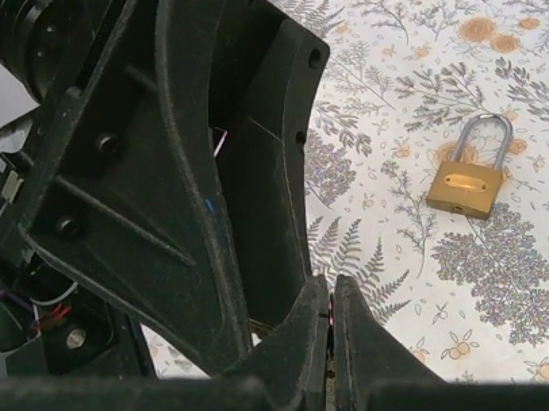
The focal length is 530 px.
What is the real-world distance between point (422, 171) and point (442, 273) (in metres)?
0.11

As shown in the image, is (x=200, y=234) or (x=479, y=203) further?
(x=479, y=203)

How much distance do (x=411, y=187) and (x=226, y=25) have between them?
1.130ft

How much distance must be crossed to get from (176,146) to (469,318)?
1.067ft

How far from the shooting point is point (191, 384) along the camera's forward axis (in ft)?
0.11

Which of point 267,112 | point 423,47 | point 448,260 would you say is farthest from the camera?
point 423,47

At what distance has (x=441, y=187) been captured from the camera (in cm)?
45.9

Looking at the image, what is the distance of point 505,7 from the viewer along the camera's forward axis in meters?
0.58

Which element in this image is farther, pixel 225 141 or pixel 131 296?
pixel 225 141

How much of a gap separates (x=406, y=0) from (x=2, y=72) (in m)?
0.52

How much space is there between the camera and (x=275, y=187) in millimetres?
189

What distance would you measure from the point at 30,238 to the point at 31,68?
7.2 centimetres

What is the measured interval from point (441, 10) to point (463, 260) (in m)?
0.34

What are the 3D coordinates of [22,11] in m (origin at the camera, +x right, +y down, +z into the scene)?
(-0.089, -0.069, 0.201)

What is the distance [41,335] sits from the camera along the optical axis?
1.772 ft

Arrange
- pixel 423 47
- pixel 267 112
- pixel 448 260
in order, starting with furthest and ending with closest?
1. pixel 423 47
2. pixel 448 260
3. pixel 267 112

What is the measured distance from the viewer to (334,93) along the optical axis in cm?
59.5

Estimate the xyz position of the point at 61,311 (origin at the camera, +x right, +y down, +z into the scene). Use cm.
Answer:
(-20.6, 10.4, 54.3)

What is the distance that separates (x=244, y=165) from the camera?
0.20 meters

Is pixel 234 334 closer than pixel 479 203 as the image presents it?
Yes

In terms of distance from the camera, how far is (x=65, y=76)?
0.563ft

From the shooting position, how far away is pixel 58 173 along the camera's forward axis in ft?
0.52

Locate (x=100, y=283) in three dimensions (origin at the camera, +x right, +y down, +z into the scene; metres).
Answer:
(-0.051, 0.023, 0.163)
